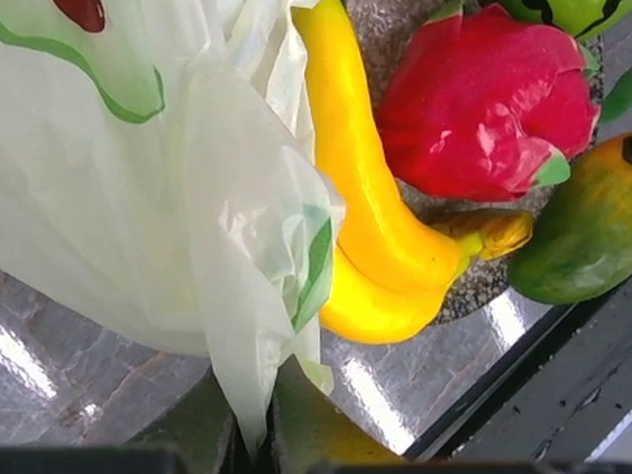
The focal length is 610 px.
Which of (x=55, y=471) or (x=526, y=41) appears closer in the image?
(x=55, y=471)

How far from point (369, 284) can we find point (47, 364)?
0.163 metres

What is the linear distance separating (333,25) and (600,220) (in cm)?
18.6

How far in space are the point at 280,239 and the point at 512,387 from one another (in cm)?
40.5

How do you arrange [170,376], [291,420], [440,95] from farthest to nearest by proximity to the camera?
[170,376]
[440,95]
[291,420]

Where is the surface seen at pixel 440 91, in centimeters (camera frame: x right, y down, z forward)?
(5.4, -6.4, 27.8)

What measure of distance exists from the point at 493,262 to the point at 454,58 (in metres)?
0.169

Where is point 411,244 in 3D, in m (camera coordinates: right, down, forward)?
(0.044, 0.003, 0.290)

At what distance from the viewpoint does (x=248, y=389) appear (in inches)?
3.97

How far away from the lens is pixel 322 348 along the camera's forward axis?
371 millimetres

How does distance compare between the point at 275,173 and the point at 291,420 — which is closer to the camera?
the point at 291,420

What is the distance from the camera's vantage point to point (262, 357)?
0.105m

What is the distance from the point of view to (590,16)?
1.069ft

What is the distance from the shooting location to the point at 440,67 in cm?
28.0

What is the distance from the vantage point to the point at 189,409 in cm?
9.2

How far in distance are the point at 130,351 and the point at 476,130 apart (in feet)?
0.657

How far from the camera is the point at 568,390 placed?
0.499 m

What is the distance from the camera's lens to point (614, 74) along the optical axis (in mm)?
456

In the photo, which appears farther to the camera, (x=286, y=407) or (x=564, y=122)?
(x=564, y=122)

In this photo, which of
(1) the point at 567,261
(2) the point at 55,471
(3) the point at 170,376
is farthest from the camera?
(1) the point at 567,261

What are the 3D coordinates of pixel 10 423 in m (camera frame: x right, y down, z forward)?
(-0.150, 0.091, 0.284)

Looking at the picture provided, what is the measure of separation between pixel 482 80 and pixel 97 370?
9.06 inches

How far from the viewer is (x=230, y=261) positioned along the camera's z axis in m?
0.107
